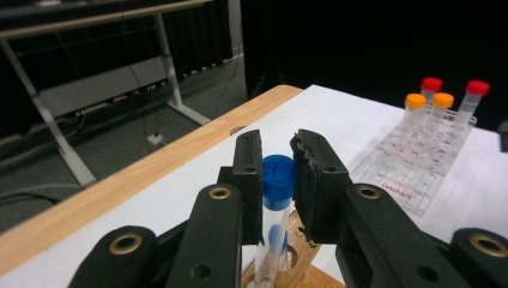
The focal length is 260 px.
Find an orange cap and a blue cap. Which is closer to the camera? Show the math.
Orange cap: pixel (443, 99), depth ~ 32.1 cm
Blue cap: pixel (279, 167), depth ~ 9.2 cm
Compare the depths: 9.2 < 32.1
Answer: blue cap
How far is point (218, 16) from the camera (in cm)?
234.6
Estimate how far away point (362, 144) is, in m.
0.449
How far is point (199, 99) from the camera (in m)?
2.011
